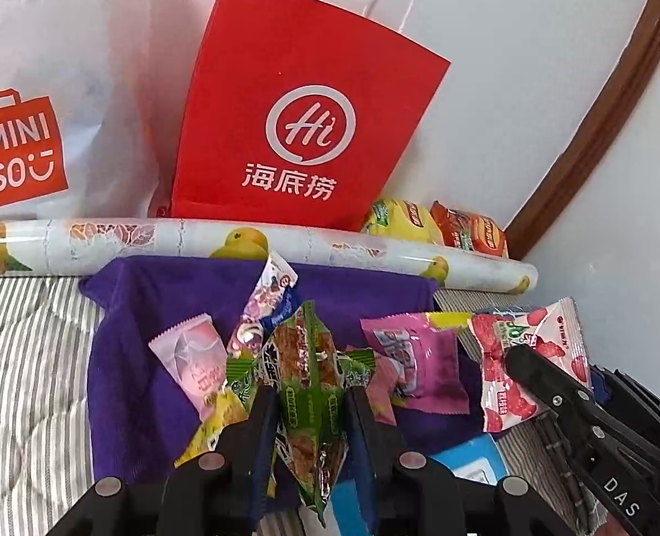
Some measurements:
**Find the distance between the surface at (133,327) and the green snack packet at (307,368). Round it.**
Somewhere around 17cm.

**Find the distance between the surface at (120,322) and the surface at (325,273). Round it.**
Somewhere around 20cm.

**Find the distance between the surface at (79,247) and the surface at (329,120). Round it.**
Somewhere around 25cm.

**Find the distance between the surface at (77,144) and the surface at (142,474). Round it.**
Somewhere around 24cm.

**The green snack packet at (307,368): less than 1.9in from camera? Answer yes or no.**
No.

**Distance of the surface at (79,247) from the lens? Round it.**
That's 23cm.

